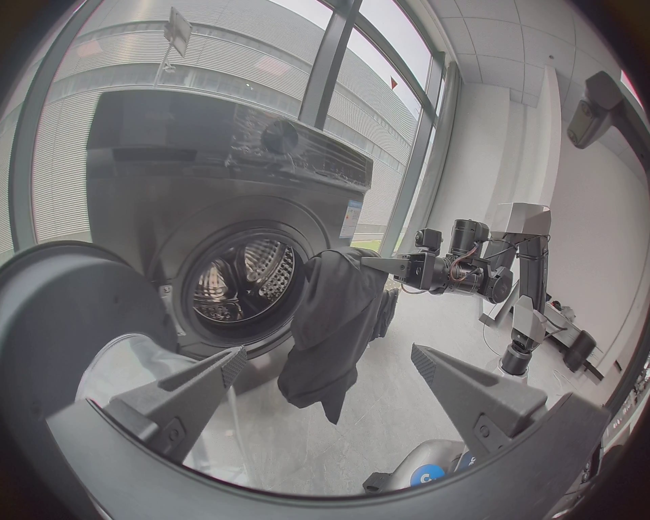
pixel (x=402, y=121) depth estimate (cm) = 135.4
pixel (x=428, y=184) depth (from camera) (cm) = 180.4
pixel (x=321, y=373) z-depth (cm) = 28.5
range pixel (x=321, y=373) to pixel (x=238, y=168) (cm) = 37.5
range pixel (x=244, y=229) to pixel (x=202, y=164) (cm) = 13.4
